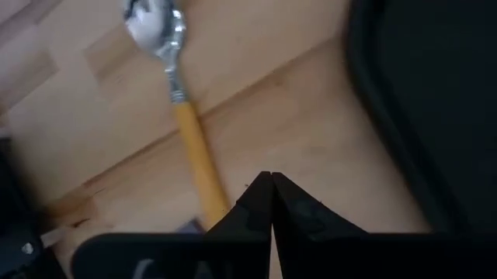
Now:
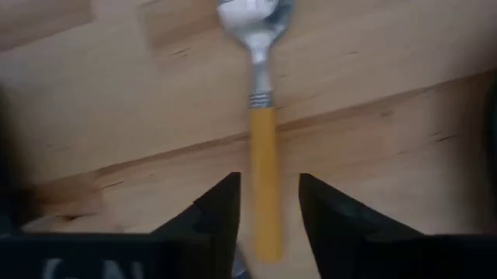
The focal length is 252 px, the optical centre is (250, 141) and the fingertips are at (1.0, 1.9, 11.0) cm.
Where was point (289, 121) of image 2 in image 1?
[207, 110]
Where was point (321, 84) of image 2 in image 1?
[223, 73]
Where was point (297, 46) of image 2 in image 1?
[197, 48]
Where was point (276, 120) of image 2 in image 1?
[196, 111]
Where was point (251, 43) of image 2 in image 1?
[163, 55]
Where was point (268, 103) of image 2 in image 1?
[185, 99]
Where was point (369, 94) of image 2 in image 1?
[262, 71]
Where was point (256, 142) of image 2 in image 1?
[185, 132]
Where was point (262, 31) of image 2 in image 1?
[167, 44]
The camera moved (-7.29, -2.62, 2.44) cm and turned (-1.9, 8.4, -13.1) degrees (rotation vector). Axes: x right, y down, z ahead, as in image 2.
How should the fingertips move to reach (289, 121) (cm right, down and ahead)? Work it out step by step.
Same point in image 1: (207, 110)
Lens distortion: small
With the camera's turn undone = (207, 110) rotated by (1.9, -8.4, 13.1) degrees = (177, 87)
Shift in x = 177 - 289 = -112 px
Pixels from centre = 177 - 250 = -73 px
Depth = (focal length × move right - pixels from centre × move ahead) / shift = (252 × (-7.29) - (-73) × 2.44) / (-112) = (-1837.08 - (-178.12)) / (-112) = -1658.96 / (-112) = 14.8 cm
Right of the camera = (x - centre x) × depth / focal length = (289 - 250) × 14.8 / 252 = 2.3 cm
Down from the camera = (y - centre y) × depth / focal length = (121 - 141) × 14.8 / 252 = -1.2 cm
Offset = (right, down, depth) - fingertips = (2.3, -1.2, 14.8) - (1.0, 1.9, 11.0) = (1.3, -3.1, 3.8) cm
Between the fingers? no
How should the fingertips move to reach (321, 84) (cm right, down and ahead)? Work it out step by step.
Same point in image 1: (223, 73)
Lens distortion: small
With the camera's turn undone = (223, 73) rotated by (1.9, -8.4, 13.1) degrees = (202, 54)
Shift in x = 202 - 321 = -119 px
Pixels from centre = 202 - 250 = -48 px
Depth = (focal length × move right - pixels from centre × move ahead) / shift = (252 × (-7.29) - (-48) × 2.44) / (-119) = (-1837.08 - (-117.12)) / (-119) = -1719.96 / (-119) = 14.5 cm
Right of the camera = (x - centre x) × depth / focal length = (321 - 250) × 14.5 / 252 = 4.1 cm
Down from the camera = (y - centre y) × depth / focal length = (84 - 141) × 14.5 / 252 = -3.3 cm
Offset = (right, down, depth) - fingertips = (4.1, -3.3, 14.5) - (1.0, 1.9, 11.0) = (3.1, -5.2, 3.5) cm
Between the fingers? no
